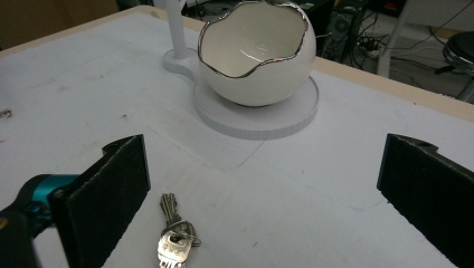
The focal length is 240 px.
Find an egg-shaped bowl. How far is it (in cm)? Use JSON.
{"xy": [257, 53], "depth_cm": 32.6}
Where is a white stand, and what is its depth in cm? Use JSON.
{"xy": [263, 120], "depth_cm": 28.1}
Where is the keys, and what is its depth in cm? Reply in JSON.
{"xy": [172, 238], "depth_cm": 19.1}
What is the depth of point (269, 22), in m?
0.291
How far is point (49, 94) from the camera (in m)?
0.344
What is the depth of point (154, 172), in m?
0.247
